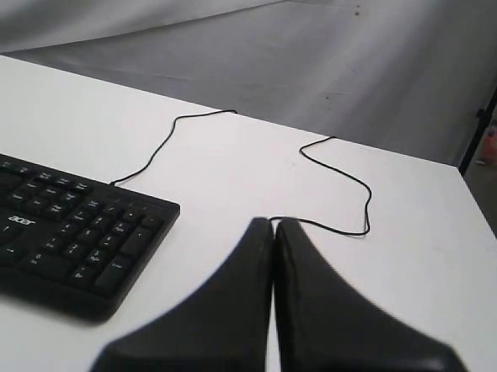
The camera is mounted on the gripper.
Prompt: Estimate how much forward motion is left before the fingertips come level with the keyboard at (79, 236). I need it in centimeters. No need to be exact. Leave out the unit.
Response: 20

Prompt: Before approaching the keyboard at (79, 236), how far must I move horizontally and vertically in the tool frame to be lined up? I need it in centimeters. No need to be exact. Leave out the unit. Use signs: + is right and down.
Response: [-16, 11]

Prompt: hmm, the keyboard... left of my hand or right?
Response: left

